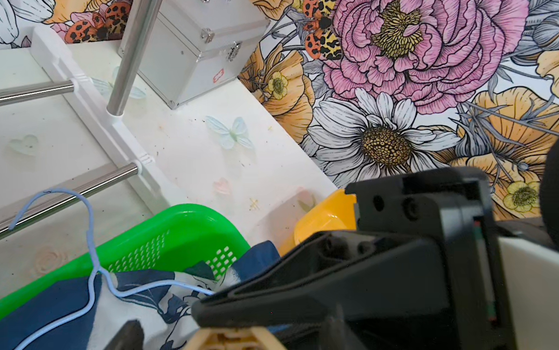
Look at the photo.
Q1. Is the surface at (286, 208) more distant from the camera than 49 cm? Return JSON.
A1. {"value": true}

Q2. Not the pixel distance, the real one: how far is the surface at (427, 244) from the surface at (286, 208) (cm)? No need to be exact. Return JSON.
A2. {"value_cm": 51}

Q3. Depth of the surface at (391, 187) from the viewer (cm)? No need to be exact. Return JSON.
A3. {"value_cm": 13}

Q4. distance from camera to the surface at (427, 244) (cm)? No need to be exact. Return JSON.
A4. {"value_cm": 11}

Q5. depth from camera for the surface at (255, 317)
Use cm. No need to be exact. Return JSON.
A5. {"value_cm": 10}

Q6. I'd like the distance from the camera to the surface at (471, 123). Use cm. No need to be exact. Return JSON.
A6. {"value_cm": 65}

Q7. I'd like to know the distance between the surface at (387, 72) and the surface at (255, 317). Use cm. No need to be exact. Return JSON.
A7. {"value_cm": 67}

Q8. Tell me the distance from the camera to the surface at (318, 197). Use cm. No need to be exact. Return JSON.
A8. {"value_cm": 71}

